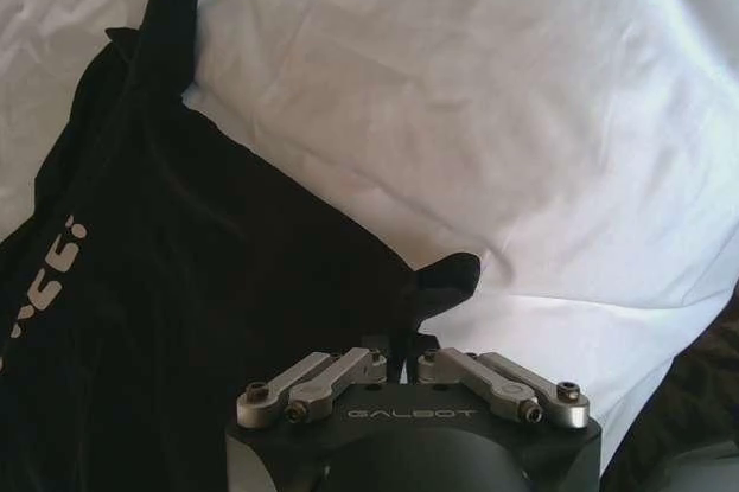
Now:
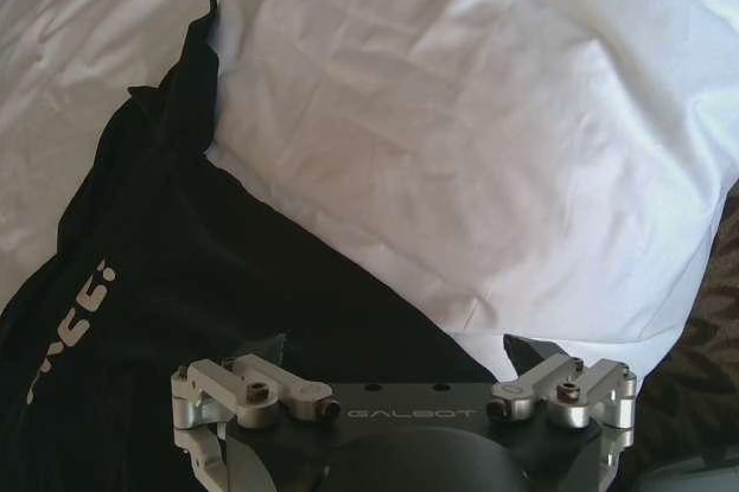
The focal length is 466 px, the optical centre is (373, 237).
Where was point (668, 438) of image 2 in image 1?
[693, 420]
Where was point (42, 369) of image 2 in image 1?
[12, 335]
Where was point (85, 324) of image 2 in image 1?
[57, 285]
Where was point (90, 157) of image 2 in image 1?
[67, 109]
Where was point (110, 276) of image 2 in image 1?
[81, 233]
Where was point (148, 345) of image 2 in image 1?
[120, 308]
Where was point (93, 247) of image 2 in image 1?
[67, 203]
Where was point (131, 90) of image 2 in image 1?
[109, 33]
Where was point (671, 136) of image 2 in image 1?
[738, 52]
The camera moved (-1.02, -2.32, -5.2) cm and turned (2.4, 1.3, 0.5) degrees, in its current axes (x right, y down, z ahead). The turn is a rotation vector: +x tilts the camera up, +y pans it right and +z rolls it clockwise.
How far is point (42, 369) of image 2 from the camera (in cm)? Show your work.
Same point in image 1: (12, 335)
Lens distortion: small
Corrected for the turn = (12, 335) rotated by (-2.4, -1.3, -0.5) degrees = (-8, 361)
Parallax in x = -8 - 42 = -50 px
Pixels from centre = -8 - 373 = -381 px
Depth = (focal length * move right - pixels from centre * move ahead) / parallax = (466 * (-1.02) - (-381) * (-5.2)) / (-50) = (-475.32 - 1981.2) / (-50) = -2456.52 / (-50) = 49.1 cm
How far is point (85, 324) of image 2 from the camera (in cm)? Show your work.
Same point in image 1: (57, 285)
Lens distortion: small
Corrected for the turn = (57, 285) rotated by (-2.4, -1.3, -0.5) degrees = (40, 309)
Parallax in x = 40 - 85 = -45 px
Pixels from centre = 40 - 373 = -333 px
Depth = (focal length * move right - pixels from centre * move ahead) / parallax = (466 * (-1.02) - (-333) * (-5.2)) / (-45) = (-475.32 - 1731.6) / (-45) = -2206.92 / (-45) = 49.0 cm
